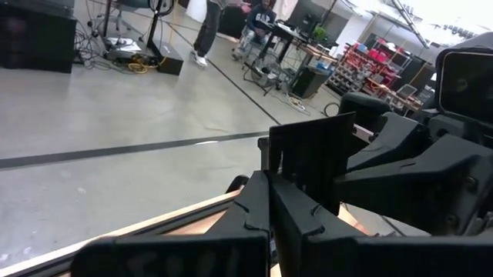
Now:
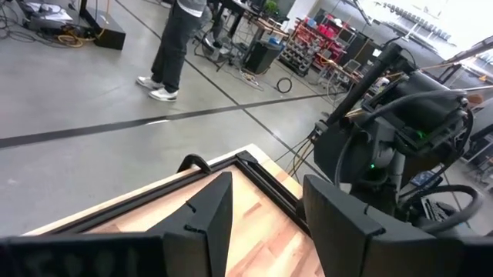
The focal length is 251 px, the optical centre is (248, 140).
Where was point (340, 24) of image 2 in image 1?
[393, 48]
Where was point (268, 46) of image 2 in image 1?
[316, 71]
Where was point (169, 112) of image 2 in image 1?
[217, 134]
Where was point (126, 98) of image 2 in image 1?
[180, 118]
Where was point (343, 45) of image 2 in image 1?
[396, 69]
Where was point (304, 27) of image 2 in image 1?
[354, 52]
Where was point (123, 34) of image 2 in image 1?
[181, 61]
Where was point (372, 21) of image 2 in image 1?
[430, 44]
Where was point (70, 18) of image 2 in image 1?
[139, 48]
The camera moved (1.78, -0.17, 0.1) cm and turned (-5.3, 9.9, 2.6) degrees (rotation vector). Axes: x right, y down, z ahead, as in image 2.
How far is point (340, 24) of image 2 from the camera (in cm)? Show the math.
In image 1: (393, 48)
Lens distortion: small
Corrected for the turn = (393, 48) rotated by (5.3, -9.9, -2.6) degrees = (340, 24)
Shift in x = 340 − 340 = 0 px, too small to triangulate
Depth ≈ 526.2 cm
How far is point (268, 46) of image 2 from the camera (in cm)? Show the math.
In image 1: (316, 71)
Lens distortion: small
Corrected for the turn = (316, 71) rotated by (5.3, -9.9, -2.6) degrees = (269, 46)
Shift in x = 269 − 268 = 1 px, too small to triangulate
Depth ≈ 434.6 cm
